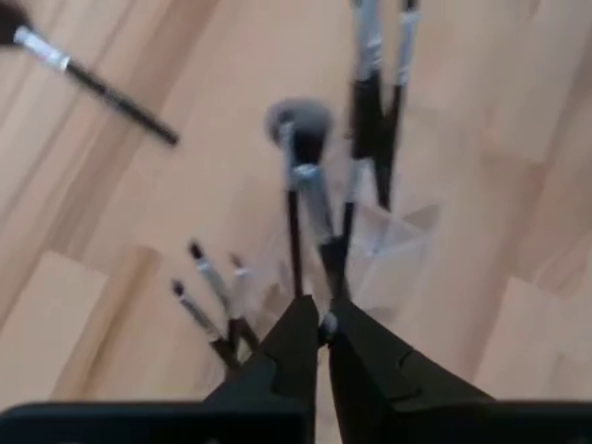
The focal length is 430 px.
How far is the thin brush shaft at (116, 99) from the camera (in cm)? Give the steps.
True size ≈ 8.6 cm
Endpoints: (67, 66), (177, 140)
Size in the image = √((177 − 67)² + (140 − 66)²) = 133 px
Distance from the camera = focal length × true size / size in the image = 430 × 8.6 / 133 = 27.8 cm
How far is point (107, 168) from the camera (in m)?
0.269
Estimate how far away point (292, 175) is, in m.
0.178
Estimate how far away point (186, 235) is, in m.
0.267
